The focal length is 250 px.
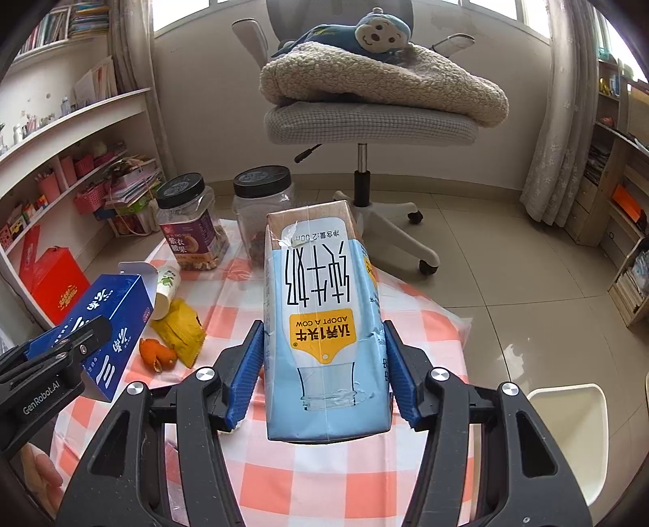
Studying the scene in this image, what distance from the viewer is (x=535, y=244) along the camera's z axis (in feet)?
2.841

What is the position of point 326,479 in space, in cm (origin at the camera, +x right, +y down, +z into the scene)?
(0.2, 22.4, 18.9)

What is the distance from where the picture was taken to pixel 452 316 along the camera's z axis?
375mm

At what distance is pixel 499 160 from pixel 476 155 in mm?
160

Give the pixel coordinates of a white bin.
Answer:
[568,422]

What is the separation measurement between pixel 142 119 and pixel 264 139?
2.325 ft

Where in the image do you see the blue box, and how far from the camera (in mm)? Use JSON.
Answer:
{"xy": [127, 324], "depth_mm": 144}

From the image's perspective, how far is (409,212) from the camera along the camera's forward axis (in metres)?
0.940

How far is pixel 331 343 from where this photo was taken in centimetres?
9.8

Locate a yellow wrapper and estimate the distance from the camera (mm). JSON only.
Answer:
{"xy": [179, 328], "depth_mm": 315}

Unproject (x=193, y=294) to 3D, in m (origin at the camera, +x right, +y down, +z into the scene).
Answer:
(-0.231, 0.052, 0.395)

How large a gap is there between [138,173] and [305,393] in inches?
53.10

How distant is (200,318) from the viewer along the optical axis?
357 mm

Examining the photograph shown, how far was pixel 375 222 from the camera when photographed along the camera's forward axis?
0.778 m

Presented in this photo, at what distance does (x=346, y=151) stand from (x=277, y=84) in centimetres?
82.7

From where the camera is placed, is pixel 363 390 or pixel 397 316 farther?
pixel 397 316

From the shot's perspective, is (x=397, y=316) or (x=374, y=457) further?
(x=397, y=316)

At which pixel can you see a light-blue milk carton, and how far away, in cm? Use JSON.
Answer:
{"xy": [325, 324], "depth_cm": 10.2}

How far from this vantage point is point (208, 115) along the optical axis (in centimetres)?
99.4

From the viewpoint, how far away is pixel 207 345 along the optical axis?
1.043 ft

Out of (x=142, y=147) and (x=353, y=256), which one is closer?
(x=353, y=256)
